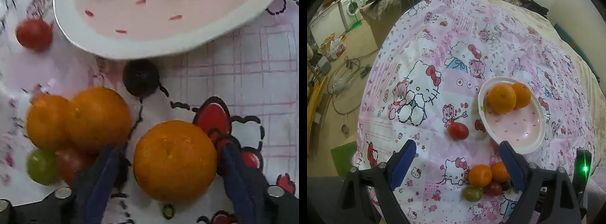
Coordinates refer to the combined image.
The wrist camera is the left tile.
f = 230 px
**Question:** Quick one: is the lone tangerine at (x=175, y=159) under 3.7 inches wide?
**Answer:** Yes.

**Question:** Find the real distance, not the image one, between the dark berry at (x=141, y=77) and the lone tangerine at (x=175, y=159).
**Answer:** 2.4 inches

